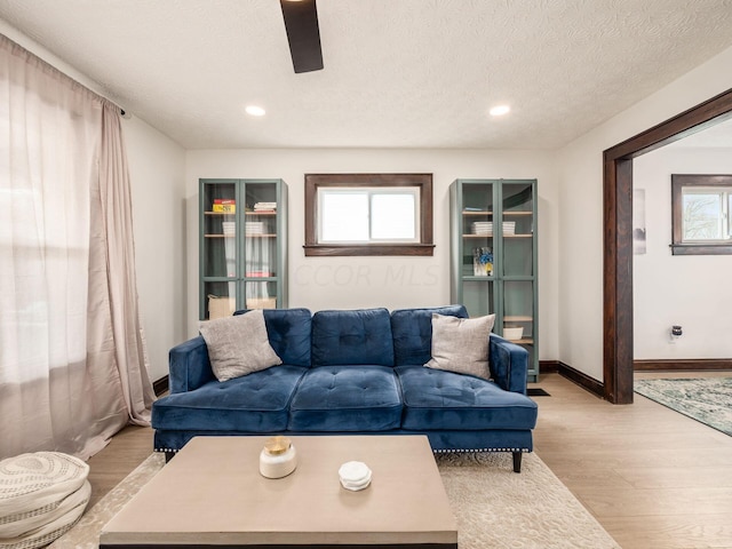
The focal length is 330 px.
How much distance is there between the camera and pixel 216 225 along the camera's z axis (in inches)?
135

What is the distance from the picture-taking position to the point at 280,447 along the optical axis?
1.25m

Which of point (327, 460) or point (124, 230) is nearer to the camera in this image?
point (327, 460)

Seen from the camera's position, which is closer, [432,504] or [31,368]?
[432,504]

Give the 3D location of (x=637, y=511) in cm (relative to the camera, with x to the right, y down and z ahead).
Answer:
(135, 118, 162)

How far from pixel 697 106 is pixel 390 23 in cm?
215

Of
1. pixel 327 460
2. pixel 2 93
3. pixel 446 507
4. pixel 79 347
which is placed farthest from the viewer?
pixel 79 347

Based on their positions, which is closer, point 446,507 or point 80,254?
point 446,507

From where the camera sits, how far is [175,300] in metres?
3.44

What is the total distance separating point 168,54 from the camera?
6.68 ft

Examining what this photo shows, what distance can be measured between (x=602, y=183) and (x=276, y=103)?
3.04 metres

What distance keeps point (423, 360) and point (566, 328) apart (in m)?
2.03

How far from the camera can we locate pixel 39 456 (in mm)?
1639

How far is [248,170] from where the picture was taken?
145 inches

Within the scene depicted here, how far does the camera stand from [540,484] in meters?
1.80

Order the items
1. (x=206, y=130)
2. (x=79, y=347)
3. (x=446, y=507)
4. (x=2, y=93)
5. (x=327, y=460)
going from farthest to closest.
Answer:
(x=206, y=130)
(x=79, y=347)
(x=2, y=93)
(x=327, y=460)
(x=446, y=507)

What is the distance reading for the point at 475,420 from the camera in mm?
1877

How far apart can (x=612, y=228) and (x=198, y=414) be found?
3.57m

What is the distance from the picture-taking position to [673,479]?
6.09ft

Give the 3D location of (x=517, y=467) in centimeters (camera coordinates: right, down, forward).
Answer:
(89, 113, 191)

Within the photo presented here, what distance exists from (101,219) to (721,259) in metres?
6.22

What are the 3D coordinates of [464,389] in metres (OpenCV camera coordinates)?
(0.61, 0.71, 2.03)

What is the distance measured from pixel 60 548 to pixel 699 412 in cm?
426
